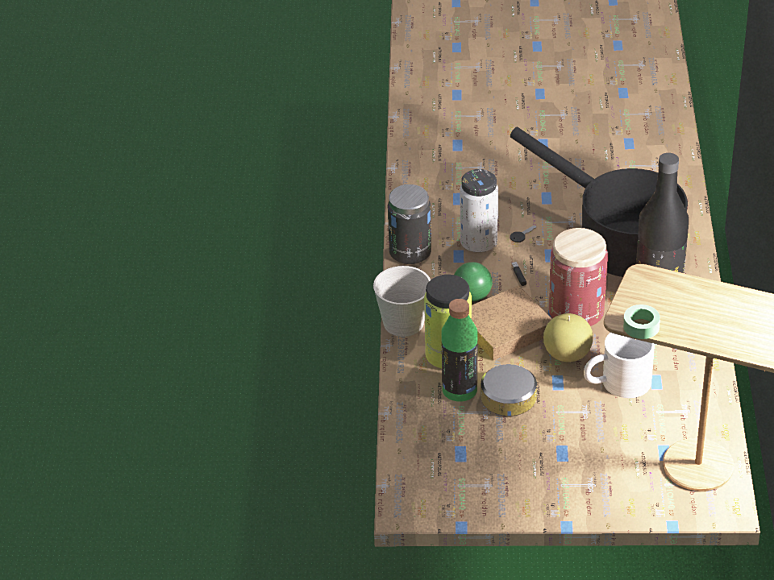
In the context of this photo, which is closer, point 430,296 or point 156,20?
point 430,296

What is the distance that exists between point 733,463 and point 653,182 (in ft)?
1.92

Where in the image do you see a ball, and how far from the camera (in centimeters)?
(476, 279), 322.2 centimeters

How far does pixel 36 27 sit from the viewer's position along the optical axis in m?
5.39

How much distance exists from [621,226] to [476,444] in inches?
21.91

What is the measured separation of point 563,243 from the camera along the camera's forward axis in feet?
10.32

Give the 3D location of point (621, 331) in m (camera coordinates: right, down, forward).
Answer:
(0.319, 0.057, 2.767)

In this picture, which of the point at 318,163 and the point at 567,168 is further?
the point at 318,163

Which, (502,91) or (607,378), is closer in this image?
(607,378)

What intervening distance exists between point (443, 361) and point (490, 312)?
0.585 ft

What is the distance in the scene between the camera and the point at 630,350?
3.12 metres

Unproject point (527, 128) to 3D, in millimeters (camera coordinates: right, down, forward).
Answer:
(250, -287, 3606)

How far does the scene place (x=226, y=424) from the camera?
13.967ft

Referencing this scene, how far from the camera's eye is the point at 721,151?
4.91 metres

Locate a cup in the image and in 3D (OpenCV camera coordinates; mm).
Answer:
(401, 299), at (24, 15, 3241)

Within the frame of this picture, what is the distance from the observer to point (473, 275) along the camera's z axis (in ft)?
10.57

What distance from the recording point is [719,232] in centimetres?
467.8

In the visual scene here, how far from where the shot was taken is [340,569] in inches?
155.47

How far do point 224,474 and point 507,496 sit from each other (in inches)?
51.48
